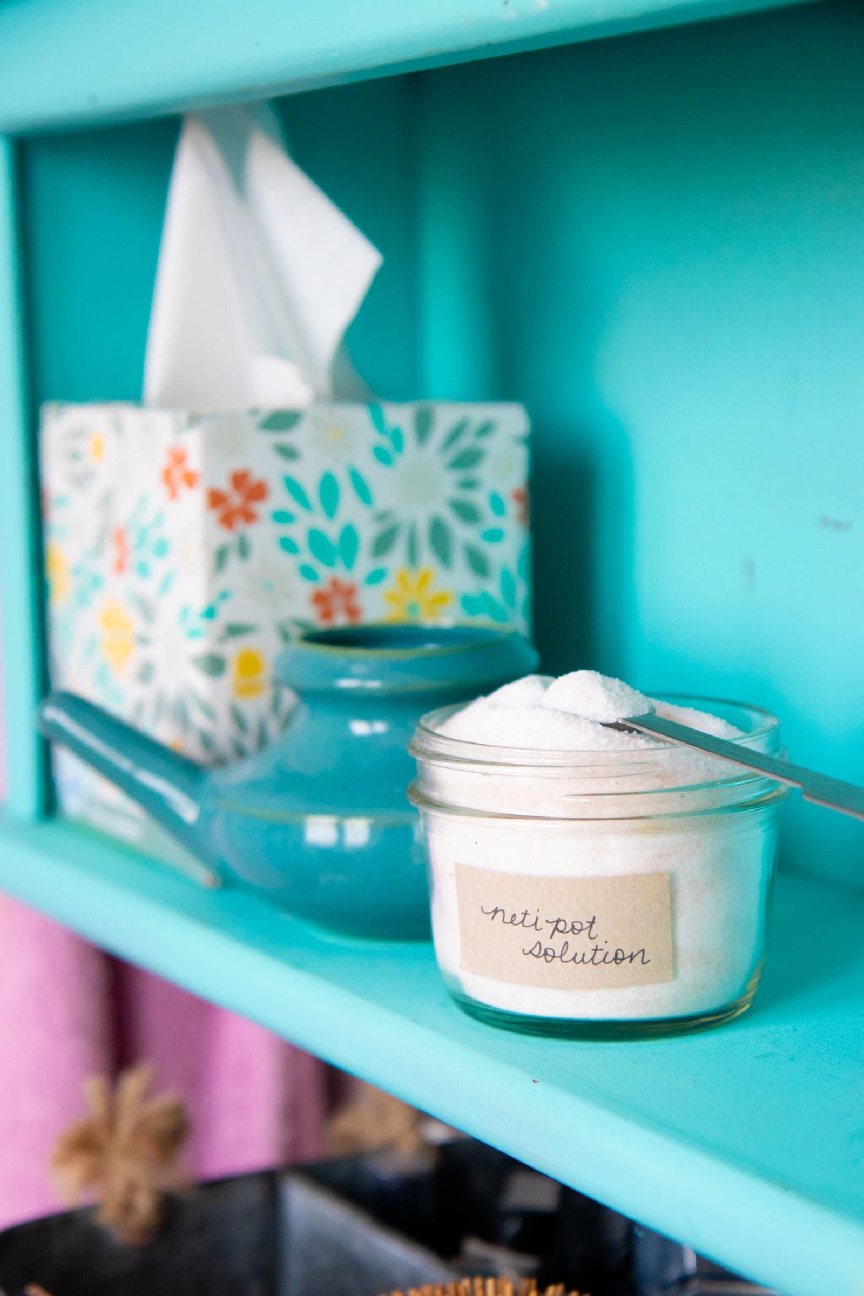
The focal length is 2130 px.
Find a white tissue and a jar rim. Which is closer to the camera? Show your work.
White tissue: pixel (250, 275), depth ≈ 70.3 cm
Jar rim: pixel (595, 760), depth ≈ 49.3 cm
Compare the depths: 49.3 < 70.3
Closer to the camera: jar rim
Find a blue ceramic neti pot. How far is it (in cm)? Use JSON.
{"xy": [315, 774], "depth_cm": 57.7}
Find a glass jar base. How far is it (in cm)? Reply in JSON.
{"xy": [608, 1024], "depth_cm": 50.2}
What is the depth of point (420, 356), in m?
0.80
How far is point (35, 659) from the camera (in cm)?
73.0
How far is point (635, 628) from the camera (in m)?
0.70
